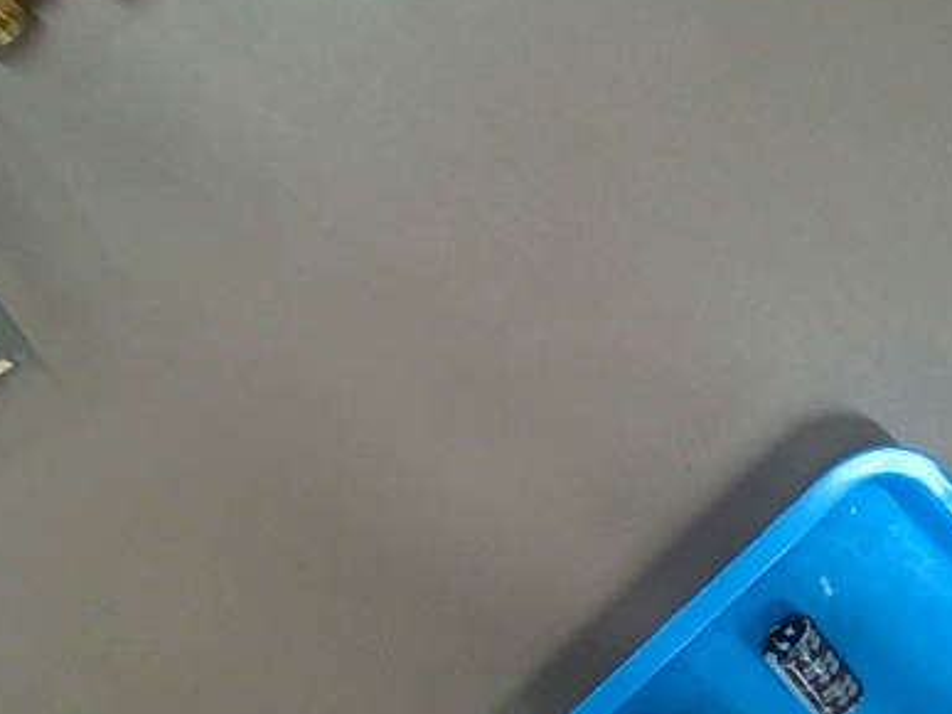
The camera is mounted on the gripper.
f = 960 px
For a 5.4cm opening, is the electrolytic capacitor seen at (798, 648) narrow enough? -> yes
